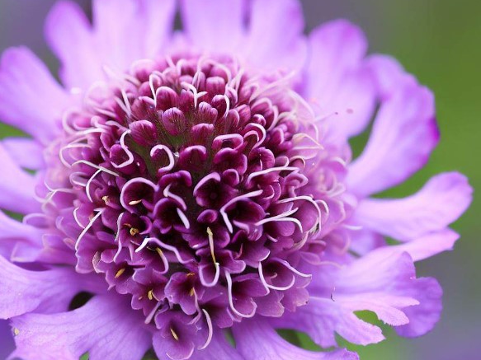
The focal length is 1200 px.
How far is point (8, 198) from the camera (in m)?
0.12
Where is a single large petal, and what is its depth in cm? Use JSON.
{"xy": [5, 279], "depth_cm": 10.5}
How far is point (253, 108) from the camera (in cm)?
11.4
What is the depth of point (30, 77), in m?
0.12
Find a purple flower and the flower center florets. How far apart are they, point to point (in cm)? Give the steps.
Purple flower: at (195, 200), depth ≈ 10.8 cm
Flower center florets: at (195, 193), depth ≈ 10.6 cm
Offset across the image ≈ 0.1 cm
Depth offset = 10.8 - 10.6 = 0.2 cm
Straight-line distance = √(offset across the image² + depth offset²) = √(0.1² + 0.2²) = 0.2 cm
